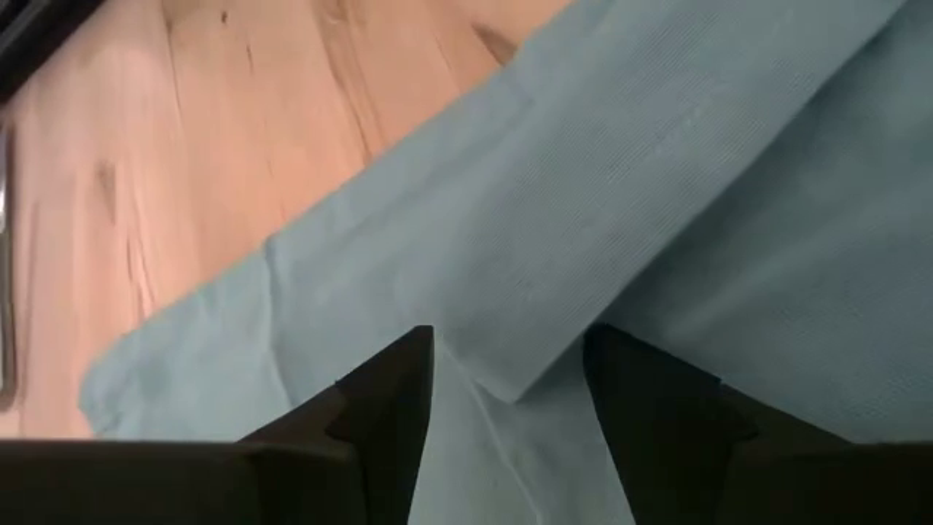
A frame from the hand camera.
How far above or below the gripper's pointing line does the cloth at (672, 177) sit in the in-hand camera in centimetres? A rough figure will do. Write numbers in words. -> up four centimetres
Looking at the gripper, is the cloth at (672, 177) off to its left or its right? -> right
